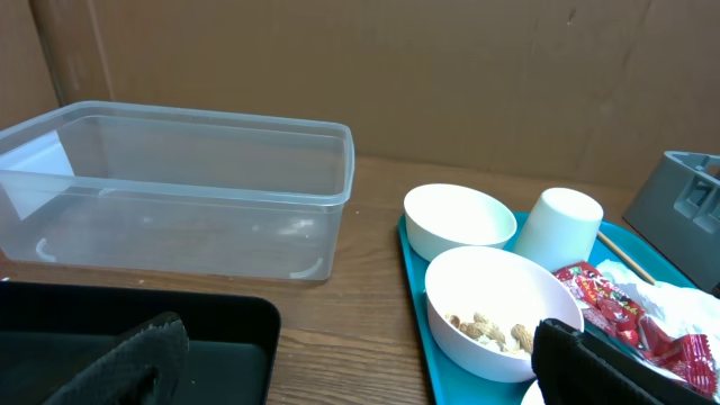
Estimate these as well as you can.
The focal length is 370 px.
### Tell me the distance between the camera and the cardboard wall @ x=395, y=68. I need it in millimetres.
I'd say 550 millimeters.

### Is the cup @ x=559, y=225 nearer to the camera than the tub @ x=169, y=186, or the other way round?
The tub sits closer.

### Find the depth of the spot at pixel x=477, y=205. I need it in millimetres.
Depth: 432 millimeters.

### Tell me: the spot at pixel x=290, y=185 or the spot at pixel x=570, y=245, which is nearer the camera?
The spot at pixel x=570, y=245 is closer.

